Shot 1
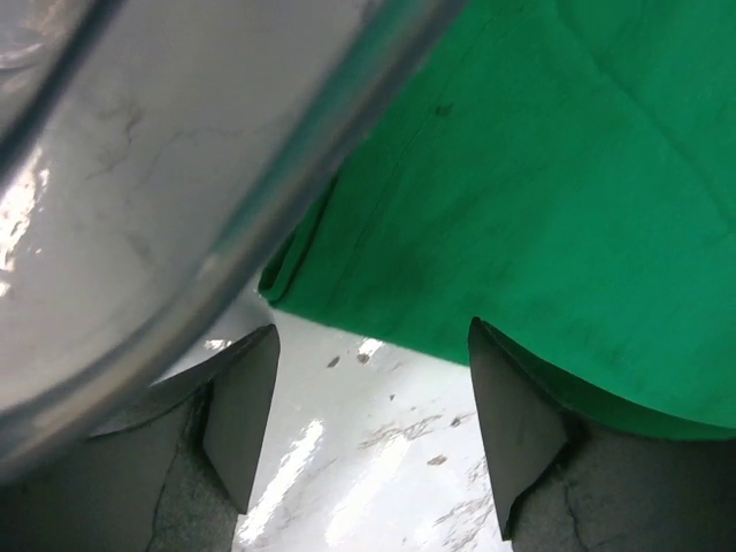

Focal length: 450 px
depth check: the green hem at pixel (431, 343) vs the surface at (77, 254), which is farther The green hem at pixel (431, 343).
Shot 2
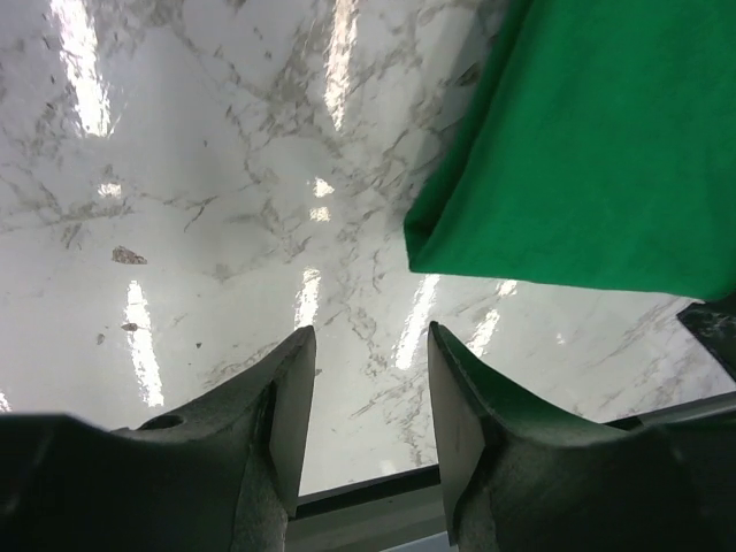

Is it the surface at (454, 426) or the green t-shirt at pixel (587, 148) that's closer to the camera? The surface at (454, 426).
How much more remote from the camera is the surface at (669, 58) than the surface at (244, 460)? 74 millimeters.
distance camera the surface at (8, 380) 167 millimeters.
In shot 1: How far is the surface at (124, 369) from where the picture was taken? 138 millimeters.
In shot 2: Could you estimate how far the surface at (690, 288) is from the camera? 221 millimeters.
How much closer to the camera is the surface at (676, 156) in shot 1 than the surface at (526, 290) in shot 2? 49 millimeters.
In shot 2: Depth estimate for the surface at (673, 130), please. 160 millimeters.
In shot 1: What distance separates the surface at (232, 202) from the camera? 127 millimeters.
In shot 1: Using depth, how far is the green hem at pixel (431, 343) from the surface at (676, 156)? 127 millimeters.
